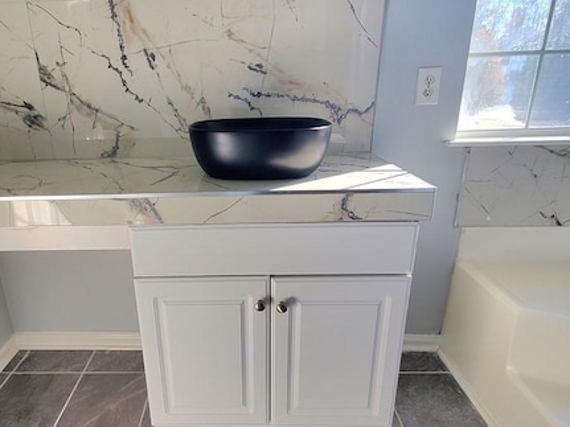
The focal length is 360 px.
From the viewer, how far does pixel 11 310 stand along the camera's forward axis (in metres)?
1.40

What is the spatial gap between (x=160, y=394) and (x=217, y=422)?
0.20 m

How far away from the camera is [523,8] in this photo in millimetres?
1295

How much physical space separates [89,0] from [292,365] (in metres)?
1.31

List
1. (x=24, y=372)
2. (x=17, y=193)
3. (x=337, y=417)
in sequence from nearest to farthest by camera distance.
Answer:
1. (x=17, y=193)
2. (x=337, y=417)
3. (x=24, y=372)

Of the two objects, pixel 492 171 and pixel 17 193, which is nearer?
pixel 17 193

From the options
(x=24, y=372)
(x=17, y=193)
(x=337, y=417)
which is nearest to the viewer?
(x=17, y=193)

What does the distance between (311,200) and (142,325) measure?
0.58m

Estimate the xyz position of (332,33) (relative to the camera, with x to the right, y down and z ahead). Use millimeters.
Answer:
(147, -593, 1202)

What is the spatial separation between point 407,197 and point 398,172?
0.62 feet

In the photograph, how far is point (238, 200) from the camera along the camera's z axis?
85 cm

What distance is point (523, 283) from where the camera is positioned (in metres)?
1.33

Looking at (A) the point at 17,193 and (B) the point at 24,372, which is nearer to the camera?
(A) the point at 17,193

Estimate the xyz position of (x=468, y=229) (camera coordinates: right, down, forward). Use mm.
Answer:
(672, 58, 1442)

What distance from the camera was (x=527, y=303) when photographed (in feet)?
4.00

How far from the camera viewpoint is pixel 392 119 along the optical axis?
4.31ft

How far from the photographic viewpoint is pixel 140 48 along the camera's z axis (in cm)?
114

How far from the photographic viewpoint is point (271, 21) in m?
1.17

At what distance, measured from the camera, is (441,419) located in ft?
4.26

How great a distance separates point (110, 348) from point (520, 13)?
2007 mm

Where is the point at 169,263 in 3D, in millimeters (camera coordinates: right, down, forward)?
(-303, 130, 895)

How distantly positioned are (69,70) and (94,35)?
6.0 inches

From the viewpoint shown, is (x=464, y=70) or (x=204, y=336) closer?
(x=204, y=336)
